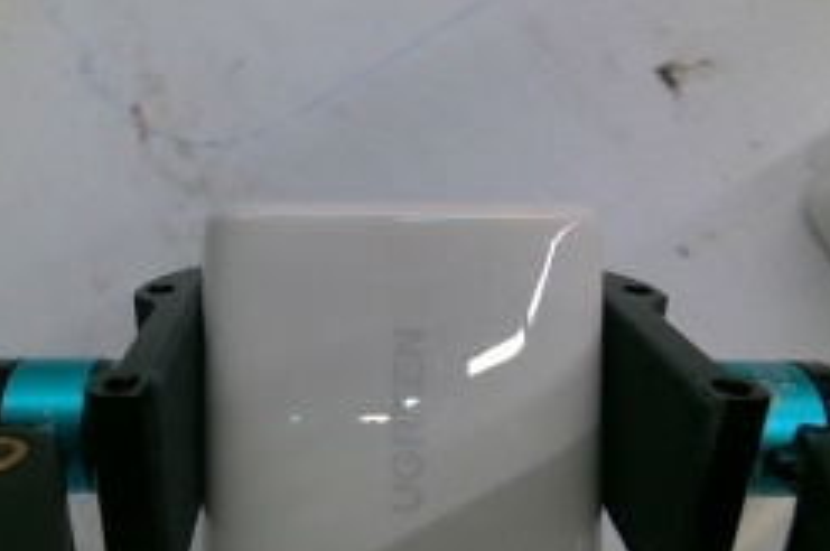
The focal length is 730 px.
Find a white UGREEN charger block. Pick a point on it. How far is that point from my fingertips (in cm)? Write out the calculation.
Where the fingertips would meet: at (388, 364), depth ≈ 11.4 cm
White UGREEN charger block: at (401, 317), depth ≈ 9.2 cm
Forward = object depth − fingertip depth = 9.2 − 11.4 = -2.2 cm
Right of the fingertips ≈ 0.0 cm
Down from the fingertips ≈ -0.7 cm
Total distance = √(forward² + right² + down²) = √((-2.2)² + 0.0² + (-0.7)²) = 2.3 cm
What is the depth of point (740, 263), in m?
0.165
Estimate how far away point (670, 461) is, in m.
0.079
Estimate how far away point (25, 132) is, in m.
0.175
